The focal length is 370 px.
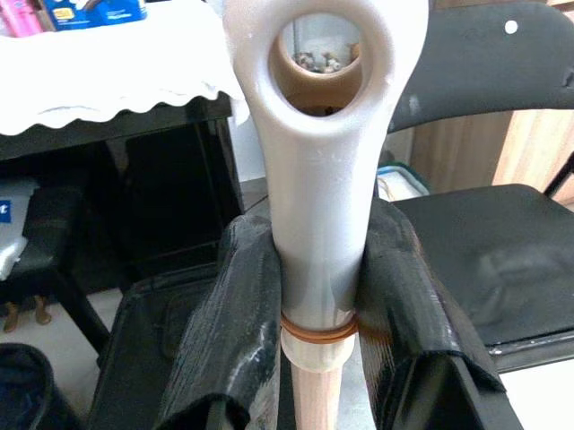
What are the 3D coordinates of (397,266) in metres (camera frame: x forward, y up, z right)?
(0.072, -0.011, 0.021)

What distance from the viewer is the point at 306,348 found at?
3.95 inches

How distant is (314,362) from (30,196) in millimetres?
752

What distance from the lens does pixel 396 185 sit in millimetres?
1066

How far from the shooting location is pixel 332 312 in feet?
0.291

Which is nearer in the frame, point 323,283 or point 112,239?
point 323,283

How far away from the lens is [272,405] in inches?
2.52

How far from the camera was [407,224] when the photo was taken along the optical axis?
0.293ft

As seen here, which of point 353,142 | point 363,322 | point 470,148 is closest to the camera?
point 353,142

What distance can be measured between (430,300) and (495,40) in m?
0.721

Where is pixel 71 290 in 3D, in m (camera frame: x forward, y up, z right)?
(0.665, -0.144, -0.402)

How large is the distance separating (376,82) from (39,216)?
75.2 cm

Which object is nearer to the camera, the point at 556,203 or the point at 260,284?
the point at 260,284

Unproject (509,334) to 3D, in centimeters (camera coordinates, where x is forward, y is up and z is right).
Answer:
(49.1, -16.5, 29.2)

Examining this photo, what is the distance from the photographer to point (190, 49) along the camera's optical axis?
536 millimetres

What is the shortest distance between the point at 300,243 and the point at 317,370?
5.7 cm

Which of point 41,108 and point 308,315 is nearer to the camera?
point 308,315

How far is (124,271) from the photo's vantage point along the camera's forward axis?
3.214ft

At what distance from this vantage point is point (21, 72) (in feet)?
1.614

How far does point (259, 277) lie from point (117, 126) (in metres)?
0.577

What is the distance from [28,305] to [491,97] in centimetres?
125.2

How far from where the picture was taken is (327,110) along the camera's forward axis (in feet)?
0.229

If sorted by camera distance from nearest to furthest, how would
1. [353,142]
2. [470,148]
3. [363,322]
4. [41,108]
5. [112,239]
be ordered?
[353,142] → [363,322] → [41,108] → [112,239] → [470,148]
